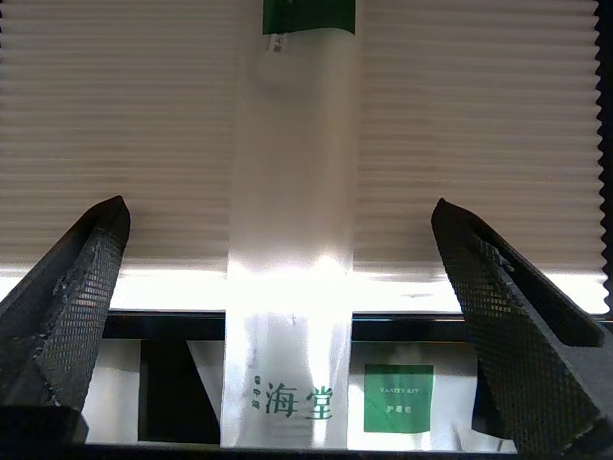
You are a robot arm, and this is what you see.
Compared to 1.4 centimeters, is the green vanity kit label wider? Yes.
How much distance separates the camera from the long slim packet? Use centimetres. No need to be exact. 12
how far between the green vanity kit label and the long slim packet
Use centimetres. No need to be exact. 10
